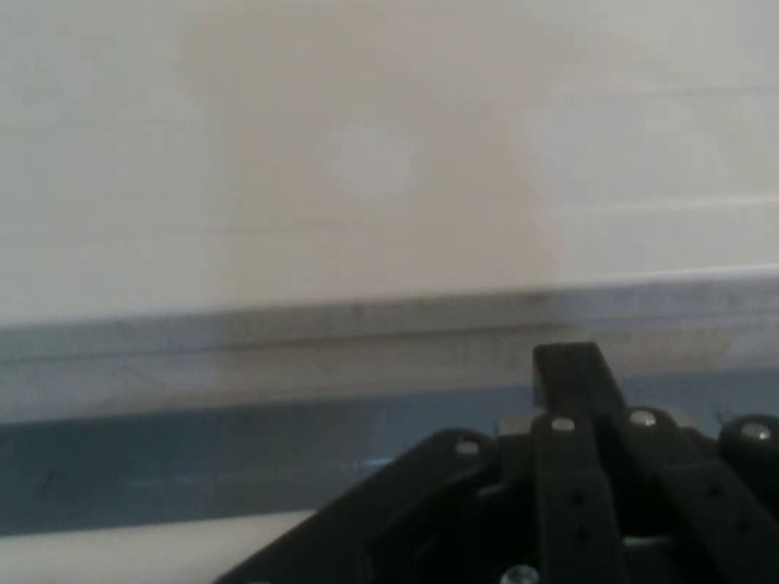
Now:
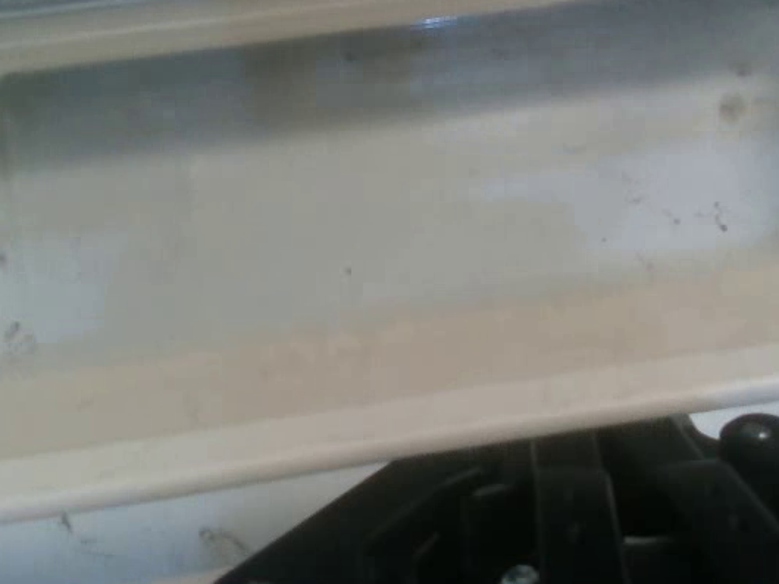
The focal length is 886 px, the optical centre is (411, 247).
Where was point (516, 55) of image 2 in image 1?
out of view
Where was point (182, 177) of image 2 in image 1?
out of view
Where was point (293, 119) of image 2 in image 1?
out of view
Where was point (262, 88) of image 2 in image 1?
out of view
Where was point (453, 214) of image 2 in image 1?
out of view
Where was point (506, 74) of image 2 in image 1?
out of view
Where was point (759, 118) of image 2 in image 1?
out of view
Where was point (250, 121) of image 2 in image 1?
out of view
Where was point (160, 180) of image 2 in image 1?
out of view
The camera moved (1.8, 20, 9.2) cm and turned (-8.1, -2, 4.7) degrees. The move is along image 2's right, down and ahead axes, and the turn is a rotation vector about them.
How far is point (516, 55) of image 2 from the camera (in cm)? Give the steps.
Same point in image 1: out of view, so can't triangulate
Estimated depth ≈ 36.8 cm
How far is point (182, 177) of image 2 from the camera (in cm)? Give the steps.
Same point in image 1: out of view, so can't triangulate
Estimated depth ≈ 35.0 cm
